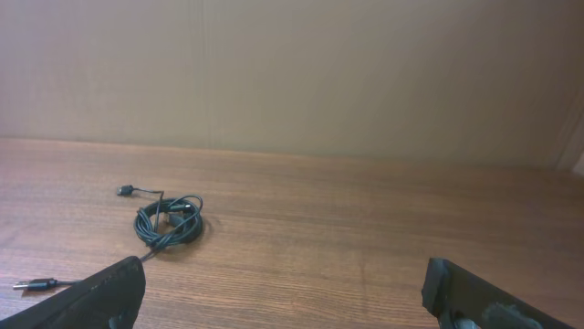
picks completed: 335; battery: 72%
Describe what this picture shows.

A dark cable lies bundled on a brown wood-grain surface in front of a plain beige wall, with two dark gripper fingers at the bottom corners.

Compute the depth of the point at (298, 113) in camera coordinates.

Around 60.8 cm.

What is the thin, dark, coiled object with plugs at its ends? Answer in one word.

Cable

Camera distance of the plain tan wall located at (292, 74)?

I'd estimate 57.6 cm.

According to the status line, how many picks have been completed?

The status line says 335 picks have been completed.

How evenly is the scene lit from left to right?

The lighting is uneven, with the left side brighter and the right side dimmer.

